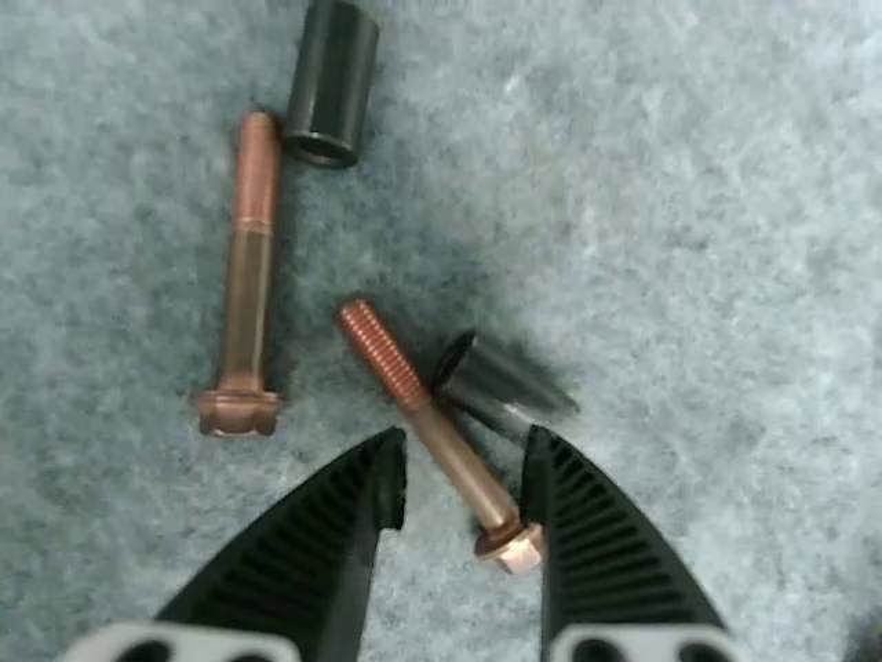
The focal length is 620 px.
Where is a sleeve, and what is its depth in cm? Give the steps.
Position in the image: (332, 84)
Edge pixels: (293, 75), (368, 90)
Size in the image = sqrt((368 - 293)**2 + (90 - 75)**2) = 76 px
True size ~ 1.7 cm
Distance = focal length * true size / size in the image = 620 * 1.7 / 76 = 13.9 cm
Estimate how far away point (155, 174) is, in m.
0.139
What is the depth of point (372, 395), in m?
0.147
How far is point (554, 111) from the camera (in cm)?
16.7
